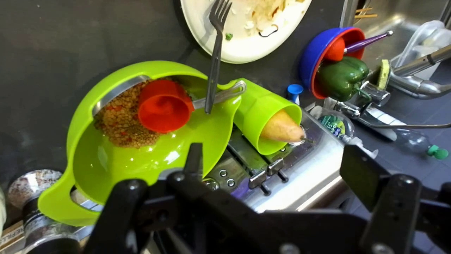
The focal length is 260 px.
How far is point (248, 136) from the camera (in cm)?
36.5
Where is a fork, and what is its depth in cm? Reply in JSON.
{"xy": [216, 11], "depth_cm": 31.6}
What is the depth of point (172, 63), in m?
0.269
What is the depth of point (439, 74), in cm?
87.3
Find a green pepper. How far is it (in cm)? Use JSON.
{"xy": [342, 75], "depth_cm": 46.2}
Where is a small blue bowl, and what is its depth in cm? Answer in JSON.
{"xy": [351, 34], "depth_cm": 45.9}
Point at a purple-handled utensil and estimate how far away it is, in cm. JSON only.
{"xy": [360, 44], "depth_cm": 47.5}
